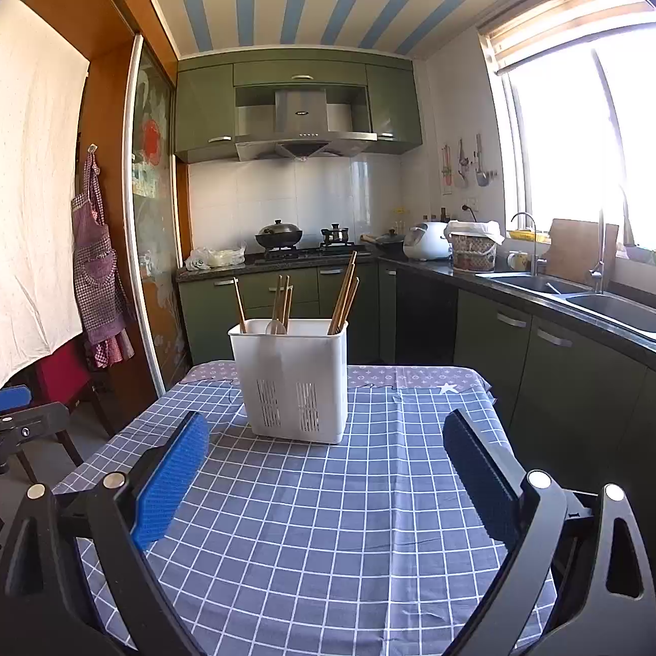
How wide must the gripper open to fit around the basket located at (292, 377)? Round it.

The basket located at (292, 377): about 14 centimetres.

Please compute the straight-line distance between the wooden chopstick located at (350, 294) and the basket located at (292, 377). Round it.

roughly 12 centimetres

